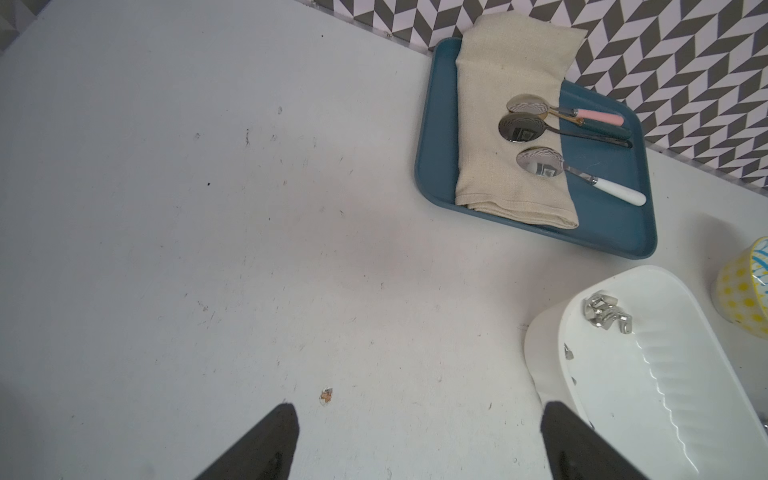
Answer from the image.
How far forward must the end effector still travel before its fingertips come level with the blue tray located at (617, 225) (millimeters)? Approx. 253 millimeters.
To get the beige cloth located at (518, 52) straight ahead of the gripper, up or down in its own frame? Move the gripper up.
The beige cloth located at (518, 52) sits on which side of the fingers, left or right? Right, no doubt.
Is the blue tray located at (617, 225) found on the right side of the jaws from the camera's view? Yes.
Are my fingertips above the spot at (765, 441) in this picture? Yes.
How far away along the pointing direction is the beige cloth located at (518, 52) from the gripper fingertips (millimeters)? Still 331 millimeters.
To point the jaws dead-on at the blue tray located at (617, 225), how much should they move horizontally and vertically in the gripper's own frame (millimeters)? Go 279 millimeters to the right and 41 millimeters down.
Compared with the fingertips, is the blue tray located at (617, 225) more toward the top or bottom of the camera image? The blue tray located at (617, 225) is nearer the top of the camera image than the fingertips.
